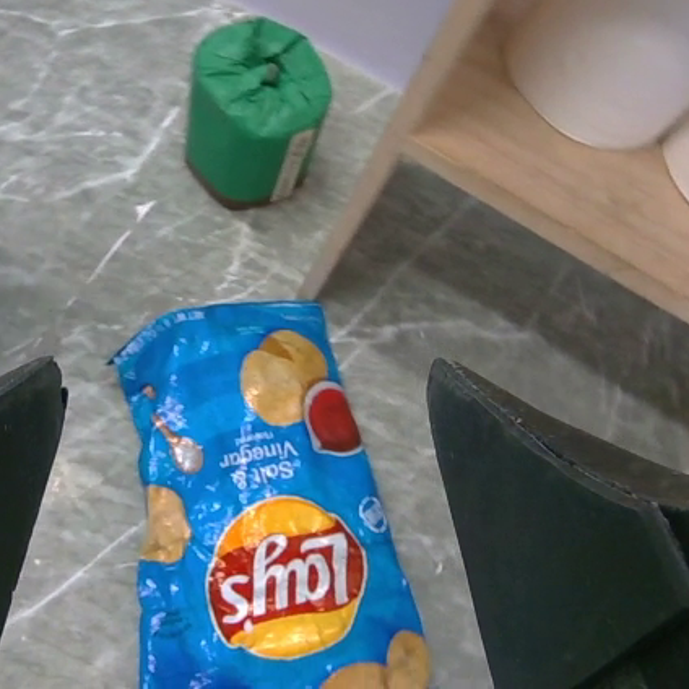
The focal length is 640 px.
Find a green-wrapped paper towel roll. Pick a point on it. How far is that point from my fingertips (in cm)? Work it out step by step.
Where the fingertips would meet: at (242, 374), depth ≈ 14.9 cm
Green-wrapped paper towel roll: at (262, 91), depth ≈ 47.9 cm
Forward = object depth − fingertip depth = 47.9 − 14.9 = 33.0 cm
Right of the fingertips ≈ 0.3 cm
Down from the fingertips ≈ -17.1 cm
Straight-line distance = √(forward² + right² + down²) = √(33.0² + 0.3² + (-17.1)²) = 37.2 cm
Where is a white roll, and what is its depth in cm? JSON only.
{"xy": [655, 2], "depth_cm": 30.6}
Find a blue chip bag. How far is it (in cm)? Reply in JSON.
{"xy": [273, 584], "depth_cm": 39.9}
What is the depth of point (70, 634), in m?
0.394
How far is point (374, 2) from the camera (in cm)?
63.1
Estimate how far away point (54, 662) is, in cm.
38.6
